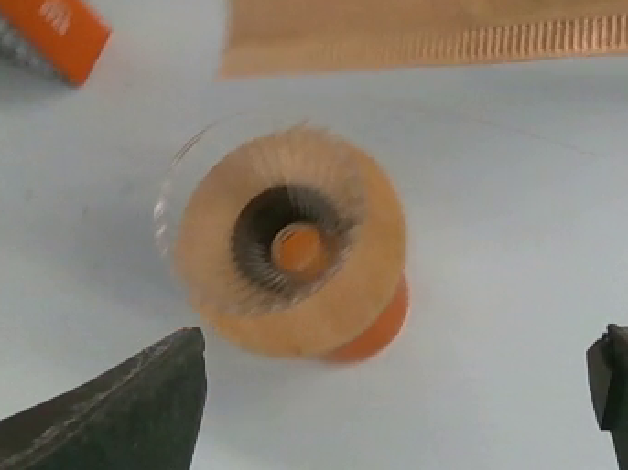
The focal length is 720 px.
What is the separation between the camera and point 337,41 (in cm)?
17.8

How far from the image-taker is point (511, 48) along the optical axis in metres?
0.15

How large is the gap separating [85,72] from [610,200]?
421 millimetres

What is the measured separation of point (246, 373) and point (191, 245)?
154 mm

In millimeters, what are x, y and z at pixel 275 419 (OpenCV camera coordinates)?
(-25, 126, 490)

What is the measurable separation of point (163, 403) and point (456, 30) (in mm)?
102

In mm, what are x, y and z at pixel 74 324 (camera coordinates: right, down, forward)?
(-173, 66, 547)

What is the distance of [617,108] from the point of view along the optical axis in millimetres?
497

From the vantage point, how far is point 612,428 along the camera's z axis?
0.14 metres

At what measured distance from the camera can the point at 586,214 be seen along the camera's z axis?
0.48 meters

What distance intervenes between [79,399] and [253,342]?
0.25 m

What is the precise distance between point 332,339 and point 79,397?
0.25 metres

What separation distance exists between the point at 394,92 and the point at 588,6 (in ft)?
1.32

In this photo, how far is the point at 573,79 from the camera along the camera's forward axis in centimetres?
51.1

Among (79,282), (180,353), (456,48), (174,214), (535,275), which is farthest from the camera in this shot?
(79,282)

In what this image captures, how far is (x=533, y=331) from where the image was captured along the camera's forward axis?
46.6 centimetres

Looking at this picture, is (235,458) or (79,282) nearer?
(235,458)

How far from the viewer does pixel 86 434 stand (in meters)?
0.10

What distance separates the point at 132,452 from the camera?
0.11 meters

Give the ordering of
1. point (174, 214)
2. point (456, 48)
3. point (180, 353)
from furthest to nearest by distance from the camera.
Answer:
point (174, 214)
point (456, 48)
point (180, 353)

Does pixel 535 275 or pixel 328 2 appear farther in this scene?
pixel 535 275

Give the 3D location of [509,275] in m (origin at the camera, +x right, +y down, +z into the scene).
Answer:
(0.135, 0.028, 0.481)

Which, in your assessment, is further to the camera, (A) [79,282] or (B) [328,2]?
(A) [79,282]
